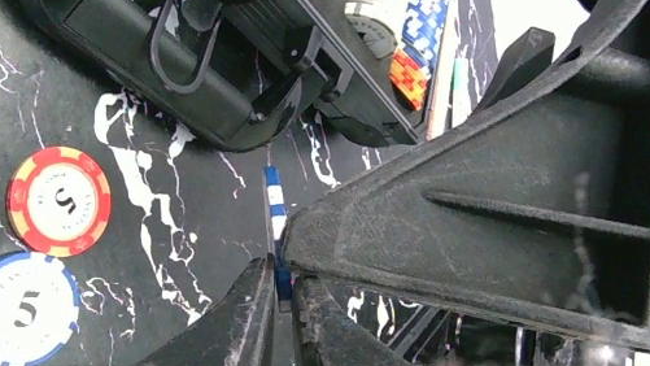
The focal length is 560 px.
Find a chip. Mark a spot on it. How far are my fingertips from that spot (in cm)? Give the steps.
Where the fingertips would meet: pixel (280, 276), depth ≈ 14.9 cm
Chip: pixel (57, 197), depth ≈ 20.1 cm
Ahead = object depth - fingertip depth = 20.1 - 14.9 = 5.2 cm
Right of the fingertips ≈ -8.1 cm
Down from the fingertips ≈ -2.2 cm
Straight-line distance = √(ahead² + right² + down²) = √(5.2² + (-8.1)² + (-2.2)²) = 9.9 cm
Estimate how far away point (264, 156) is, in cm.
29.9
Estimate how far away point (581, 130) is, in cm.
13.6
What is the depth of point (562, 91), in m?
0.135
